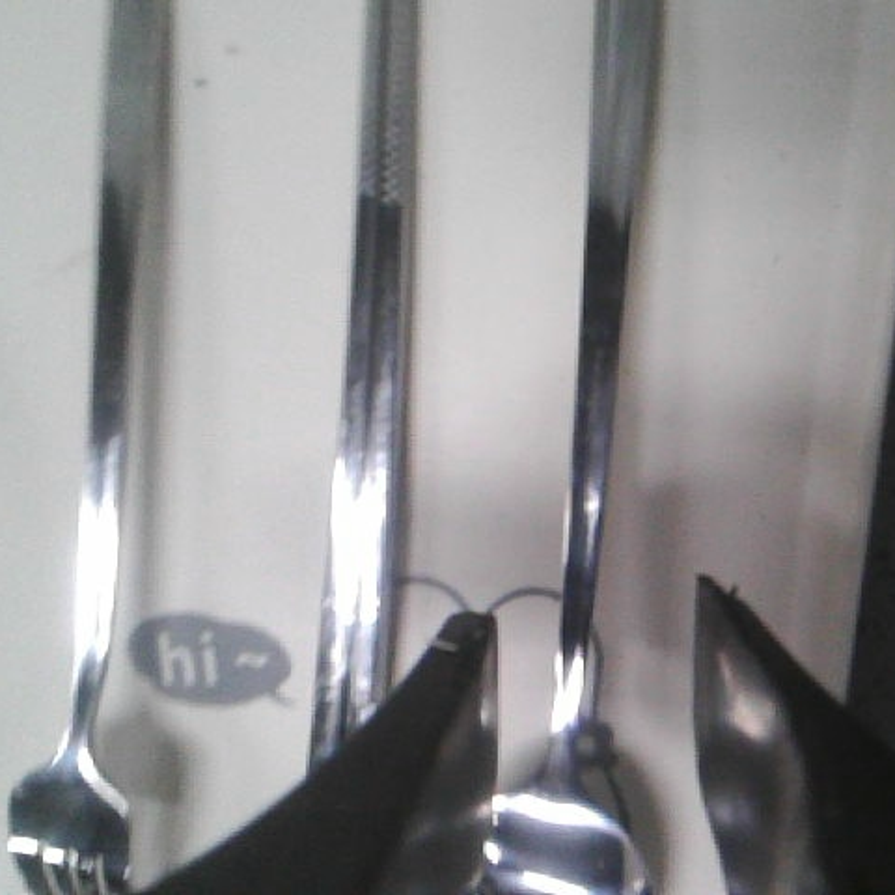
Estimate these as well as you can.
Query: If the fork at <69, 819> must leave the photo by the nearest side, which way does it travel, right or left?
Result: left
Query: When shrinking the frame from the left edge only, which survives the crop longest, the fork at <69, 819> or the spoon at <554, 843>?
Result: the spoon
